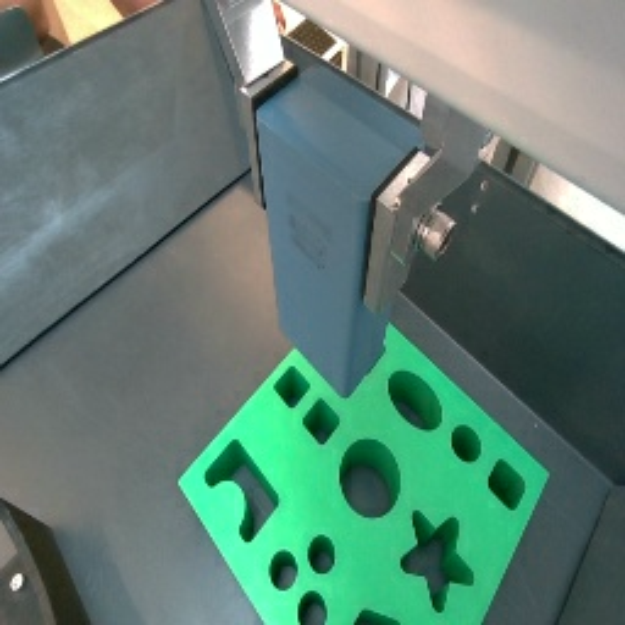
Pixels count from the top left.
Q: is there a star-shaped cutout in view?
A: Yes, there's a star-shaped cutout.
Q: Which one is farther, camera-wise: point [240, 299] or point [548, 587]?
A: point [240, 299]
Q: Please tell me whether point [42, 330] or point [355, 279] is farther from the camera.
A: point [42, 330]
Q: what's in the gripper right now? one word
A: Block
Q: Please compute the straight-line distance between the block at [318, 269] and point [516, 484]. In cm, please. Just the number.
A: 28.8
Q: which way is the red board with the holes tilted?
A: The board is green, not red.
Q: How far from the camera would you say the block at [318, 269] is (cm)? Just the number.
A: 14.6
